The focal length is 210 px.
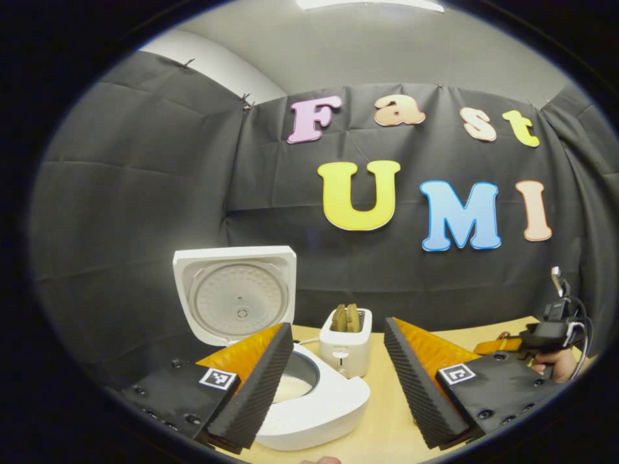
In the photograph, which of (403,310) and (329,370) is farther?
(403,310)

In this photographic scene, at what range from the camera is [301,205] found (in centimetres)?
93.1

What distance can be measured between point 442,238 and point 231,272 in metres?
0.755

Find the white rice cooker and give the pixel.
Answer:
[331,403]

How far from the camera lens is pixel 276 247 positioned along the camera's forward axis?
0.435 m

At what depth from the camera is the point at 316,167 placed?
921 millimetres

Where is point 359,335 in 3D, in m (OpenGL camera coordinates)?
(0.123, -0.307, -0.463)

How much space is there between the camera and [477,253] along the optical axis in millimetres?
622

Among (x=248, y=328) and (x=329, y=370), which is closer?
(x=329, y=370)

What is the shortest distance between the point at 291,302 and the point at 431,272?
593 mm

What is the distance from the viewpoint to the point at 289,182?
960 millimetres

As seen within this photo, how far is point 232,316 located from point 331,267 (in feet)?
1.801

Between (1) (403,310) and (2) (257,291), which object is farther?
(1) (403,310)

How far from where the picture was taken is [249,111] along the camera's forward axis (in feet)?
3.746

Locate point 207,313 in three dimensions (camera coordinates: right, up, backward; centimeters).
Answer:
(-21.9, -18.9, -36.2)

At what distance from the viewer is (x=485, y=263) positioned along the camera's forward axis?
1.959 ft

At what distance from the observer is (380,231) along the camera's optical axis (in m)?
0.805

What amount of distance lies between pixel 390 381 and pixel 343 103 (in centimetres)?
137.4

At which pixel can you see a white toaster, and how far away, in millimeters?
(344, 348), 442 millimeters
